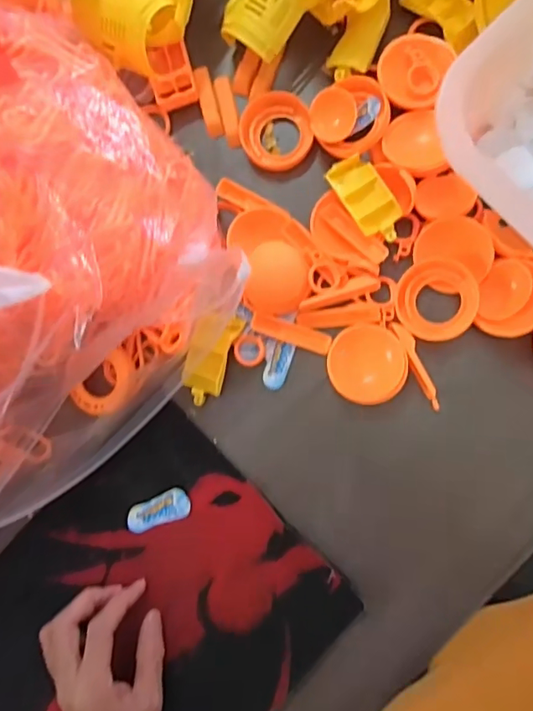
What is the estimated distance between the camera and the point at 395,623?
0.37 meters

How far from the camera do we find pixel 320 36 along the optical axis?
15.95 inches

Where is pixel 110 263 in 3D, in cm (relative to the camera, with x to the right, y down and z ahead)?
(-10.6, -6.3, 35.0)

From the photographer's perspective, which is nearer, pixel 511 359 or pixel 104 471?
pixel 511 359

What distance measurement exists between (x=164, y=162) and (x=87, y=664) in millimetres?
358

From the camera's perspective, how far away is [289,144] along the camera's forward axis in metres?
0.41

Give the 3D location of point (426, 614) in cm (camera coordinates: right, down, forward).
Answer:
(11.5, 18.5, 36.7)

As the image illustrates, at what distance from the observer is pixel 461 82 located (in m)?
0.30

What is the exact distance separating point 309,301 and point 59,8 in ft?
0.96

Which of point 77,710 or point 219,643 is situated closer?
point 77,710

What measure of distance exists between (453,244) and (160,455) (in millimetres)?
273

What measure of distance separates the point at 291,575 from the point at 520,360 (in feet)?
0.75

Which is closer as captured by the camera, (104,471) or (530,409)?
(530,409)

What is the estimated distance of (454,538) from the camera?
36.8 cm

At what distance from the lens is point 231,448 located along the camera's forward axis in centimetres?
39.8

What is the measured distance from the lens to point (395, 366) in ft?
1.20

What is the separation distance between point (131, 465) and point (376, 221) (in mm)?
266

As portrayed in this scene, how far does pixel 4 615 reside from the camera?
0.44 m

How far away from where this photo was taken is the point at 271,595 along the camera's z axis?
385 mm

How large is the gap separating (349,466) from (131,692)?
222mm

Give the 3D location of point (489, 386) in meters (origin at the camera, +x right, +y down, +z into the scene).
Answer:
(0.162, 0.022, 0.366)
